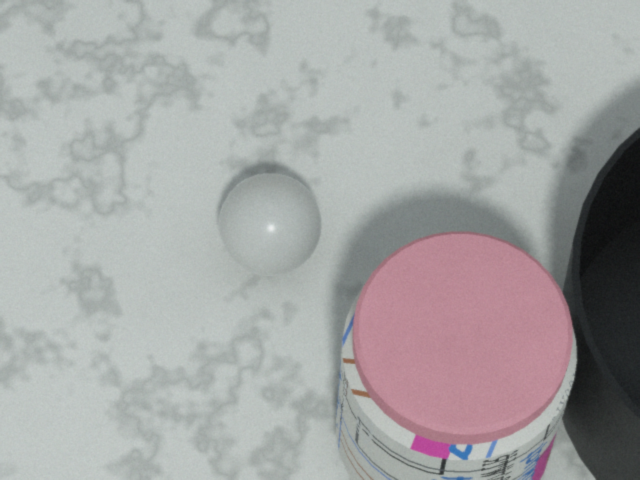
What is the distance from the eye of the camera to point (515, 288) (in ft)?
3.11

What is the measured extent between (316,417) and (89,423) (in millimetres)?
93

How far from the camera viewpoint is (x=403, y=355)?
0.94m

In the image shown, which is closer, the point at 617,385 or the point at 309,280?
the point at 617,385

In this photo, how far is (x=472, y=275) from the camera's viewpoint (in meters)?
0.95

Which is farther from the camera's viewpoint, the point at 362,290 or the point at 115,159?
the point at 115,159

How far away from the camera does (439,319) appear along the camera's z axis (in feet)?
3.10

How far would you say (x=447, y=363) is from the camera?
93.6 cm

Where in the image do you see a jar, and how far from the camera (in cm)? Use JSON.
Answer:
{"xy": [454, 364], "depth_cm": 93.6}

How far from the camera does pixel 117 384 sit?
1.05m

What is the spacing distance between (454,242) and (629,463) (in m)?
0.12

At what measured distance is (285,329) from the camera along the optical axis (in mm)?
1060

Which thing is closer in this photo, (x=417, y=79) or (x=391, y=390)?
(x=391, y=390)

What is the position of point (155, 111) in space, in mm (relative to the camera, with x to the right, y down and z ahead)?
(-71, -56, 1101)

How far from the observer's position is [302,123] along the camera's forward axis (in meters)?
1.10

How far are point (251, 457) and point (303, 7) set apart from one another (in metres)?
0.21

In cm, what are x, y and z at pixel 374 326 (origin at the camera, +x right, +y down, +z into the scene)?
(2.0, 3.2, 94.1)

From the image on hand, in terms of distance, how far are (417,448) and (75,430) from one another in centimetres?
16.7
